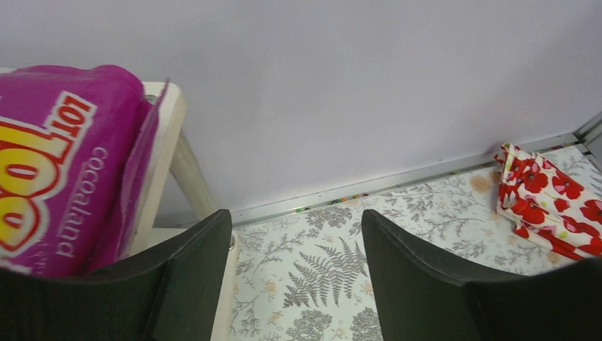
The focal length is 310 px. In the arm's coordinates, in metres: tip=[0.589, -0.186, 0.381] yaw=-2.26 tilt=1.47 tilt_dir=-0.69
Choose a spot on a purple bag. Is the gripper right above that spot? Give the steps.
Purple bag: at (57, 163)
Going straight down, the gripper lands at: (290, 323)
Gap right in the image ≈ -0.087 m
Gap up in the image ≈ -0.007 m (measured parallel to the ground, though from here the point appears above the landing spot)
Image right, in the arm's axes = (cos(yaw), sin(yaw)) = (cos(-2.26), sin(-2.26)) = (-0.636, -0.772)
Image up, in the arm's axes = (-sin(yaw), cos(yaw)) = (0.772, -0.636)
Move = gap right × image right + gap up × image up = -0.087 × (-0.636, -0.772) + (-0.007) × (0.772, -0.636) = (0.050, 0.072) m
Goal = tip + move = (0.589, -0.186) + (0.050, 0.072) = (0.639, -0.114) m
Distance to move = √(0.050² + 0.072²) = 0.088 m
Lined up (within 0.02 m)? 0.088 ≥ 0.02, so no
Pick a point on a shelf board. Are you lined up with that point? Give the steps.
Shelf board: at (167, 142)
Going straight down, the gripper lands at: (290, 323)
Gap right in the image ≈ -0.082 m
Gap up in the image ≈ 0.052 m
Image right, in the arm's axes = (cos(yaw), sin(yaw)) = (cos(-2.26), sin(-2.26)) = (-0.636, -0.772)
Image up, in the arm's axes = (-sin(yaw), cos(yaw)) = (0.772, -0.636)
Move = gap right × image right + gap up × image up = -0.082 × (-0.636, -0.772) + 0.052 × (0.772, -0.636) = (0.092, 0.030) m
Goal = tip + move = (0.589, -0.186) + (0.092, 0.030) = (0.681, -0.156) m
Distance to move = √(0.092² + 0.030²) = 0.097 m
Lined up (within 0.02 m)? 0.097 ≥ 0.02, so no
